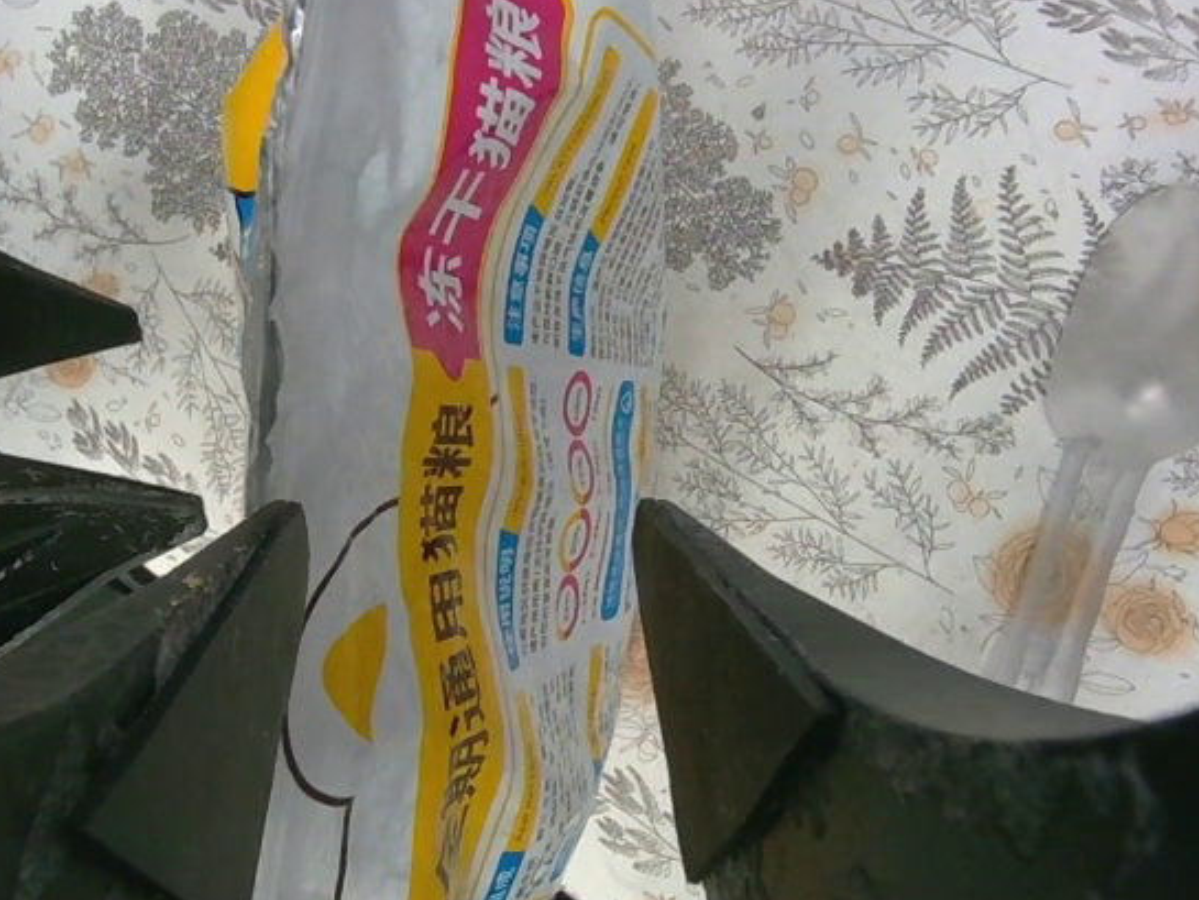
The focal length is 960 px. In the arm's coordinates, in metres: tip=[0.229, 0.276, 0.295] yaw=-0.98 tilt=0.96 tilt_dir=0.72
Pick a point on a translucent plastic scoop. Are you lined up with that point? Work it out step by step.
Translucent plastic scoop: pixel (1140, 383)
Going straight down, the gripper lands at: (543, 504)
Error right in the image ≈ 0.213 m
Error up in the image ≈ 0.040 m
Image right, in the arm's axes = (cos(yaw), sin(yaw)) = (cos(-0.98), sin(-0.98)) = (0.557, -0.830)
Image up, in the arm's axes = (-sin(yaw), cos(yaw)) = (0.830, 0.557)
Move = error right · image right + error up · image up = 0.213 · (0.557, -0.830) + 0.040 · (0.830, 0.557) = (0.152, -0.155) m
New position = tip + move = (0.229, 0.276) + (0.152, -0.155) = (0.381, 0.121) m
Distance to move = √(0.152² + (-0.155)²) = 0.217 m
Lined up (within 0.02 m)? 0.217 ≥ 0.02, so no
